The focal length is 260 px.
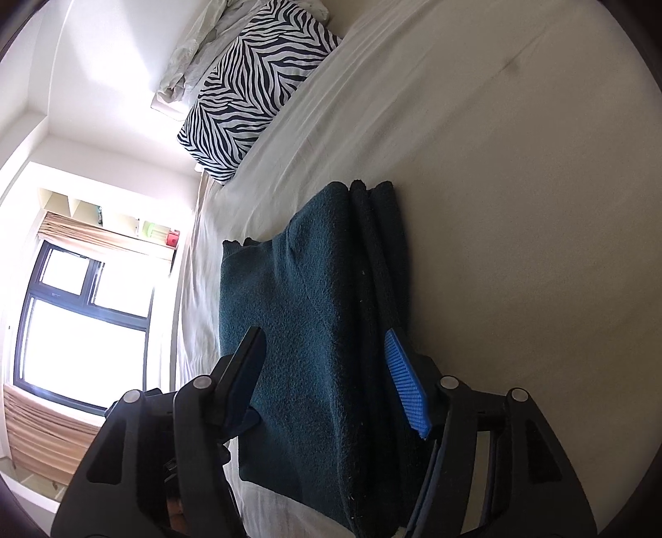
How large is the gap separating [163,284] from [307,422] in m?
2.921

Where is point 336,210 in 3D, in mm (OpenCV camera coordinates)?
(9, -42, 189)

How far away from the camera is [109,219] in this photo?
78.38 inches

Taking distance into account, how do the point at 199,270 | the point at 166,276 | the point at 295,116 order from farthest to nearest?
the point at 166,276
the point at 199,270
the point at 295,116

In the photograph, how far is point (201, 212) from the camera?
39.71 inches

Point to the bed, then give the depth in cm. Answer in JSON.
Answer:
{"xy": [516, 165], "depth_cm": 10.5}

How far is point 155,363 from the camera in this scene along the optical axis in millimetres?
2007

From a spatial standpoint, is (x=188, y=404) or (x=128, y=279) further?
(x=128, y=279)

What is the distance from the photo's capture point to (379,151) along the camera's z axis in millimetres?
207

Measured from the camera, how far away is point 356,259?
0.170m

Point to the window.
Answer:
[83, 326]

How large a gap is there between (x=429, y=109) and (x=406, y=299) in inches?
5.99

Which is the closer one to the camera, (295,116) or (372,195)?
(372,195)

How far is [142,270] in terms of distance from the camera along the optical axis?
234.2cm

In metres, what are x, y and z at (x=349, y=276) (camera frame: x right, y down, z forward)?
(0.016, 0.007, 0.161)

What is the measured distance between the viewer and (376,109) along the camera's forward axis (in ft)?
0.726

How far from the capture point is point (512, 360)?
0.090 metres

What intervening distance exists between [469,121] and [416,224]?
86 mm

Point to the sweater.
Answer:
(314, 314)

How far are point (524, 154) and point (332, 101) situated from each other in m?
0.276
